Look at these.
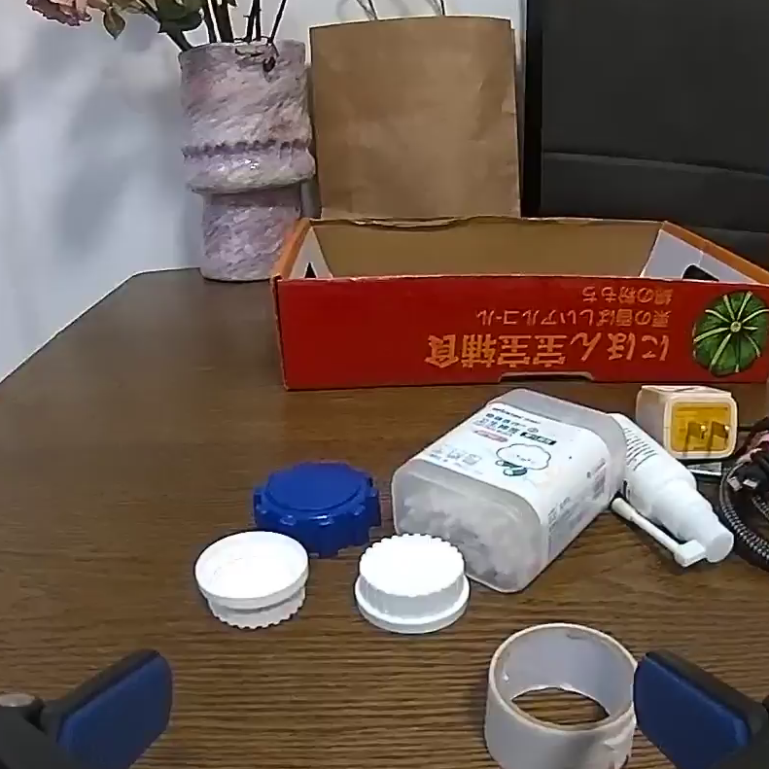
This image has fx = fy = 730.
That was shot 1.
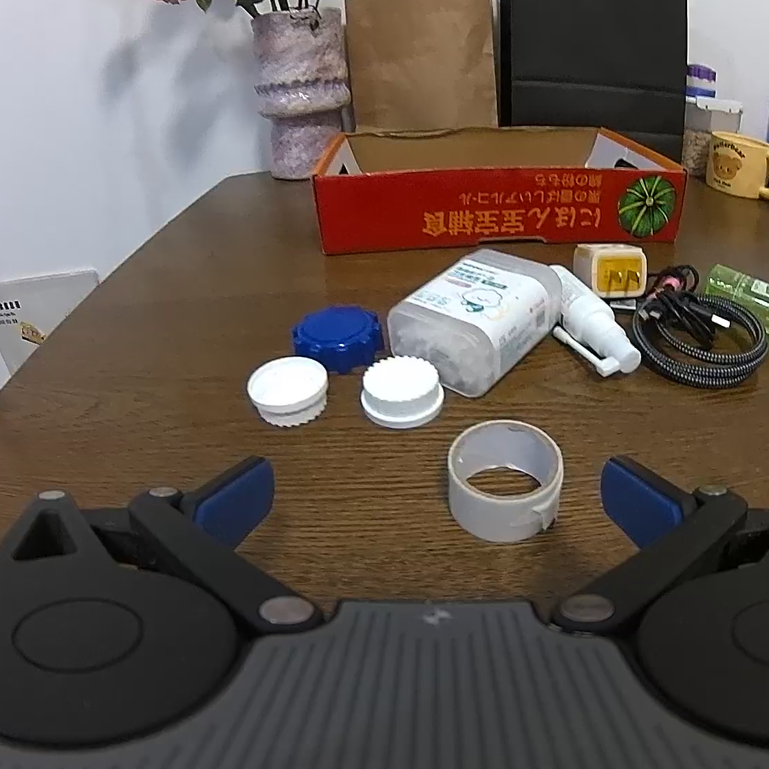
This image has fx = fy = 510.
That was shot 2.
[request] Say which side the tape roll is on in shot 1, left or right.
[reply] right
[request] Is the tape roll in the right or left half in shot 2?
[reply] right
